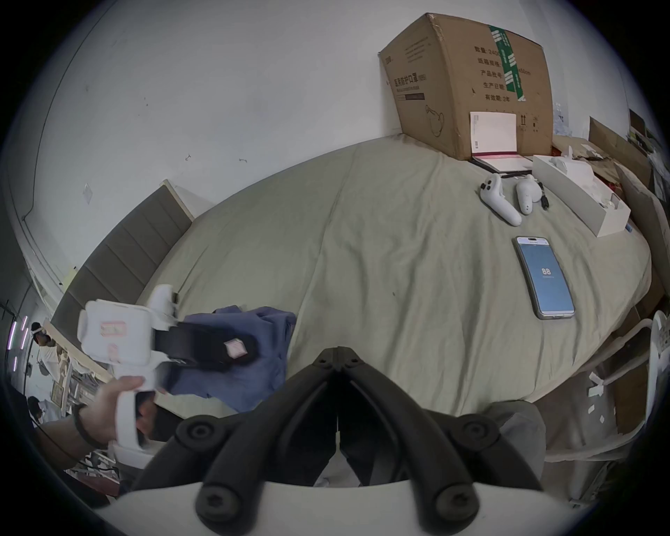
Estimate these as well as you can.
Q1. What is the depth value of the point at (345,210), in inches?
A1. 17

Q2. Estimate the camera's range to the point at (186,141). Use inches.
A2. 32

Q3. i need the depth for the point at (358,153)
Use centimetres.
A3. 78

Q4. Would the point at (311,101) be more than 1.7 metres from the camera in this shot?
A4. nope

